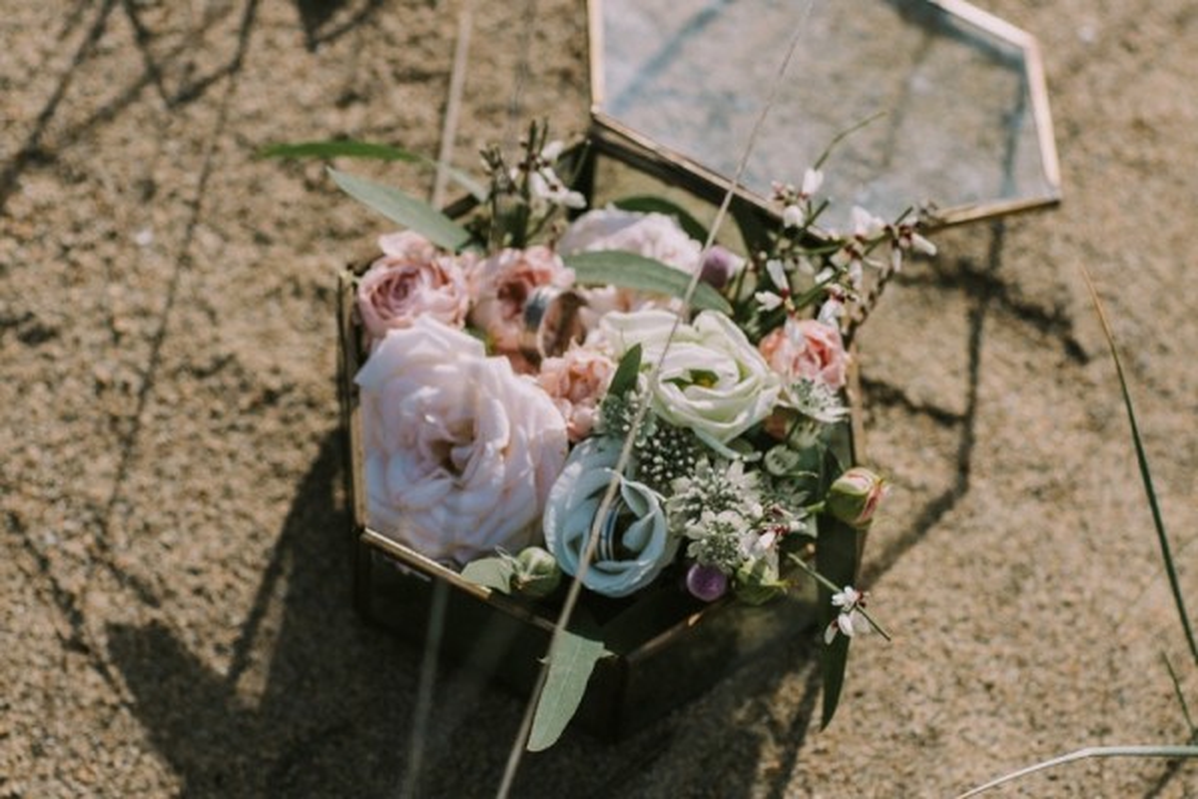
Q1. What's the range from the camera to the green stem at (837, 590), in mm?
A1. 553mm.

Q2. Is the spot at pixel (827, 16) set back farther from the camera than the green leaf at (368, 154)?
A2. Yes.

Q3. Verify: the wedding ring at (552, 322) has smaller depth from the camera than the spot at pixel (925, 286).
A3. Yes.

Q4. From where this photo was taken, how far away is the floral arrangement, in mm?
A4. 561mm.

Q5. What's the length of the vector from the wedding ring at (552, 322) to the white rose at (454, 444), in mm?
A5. 48mm.

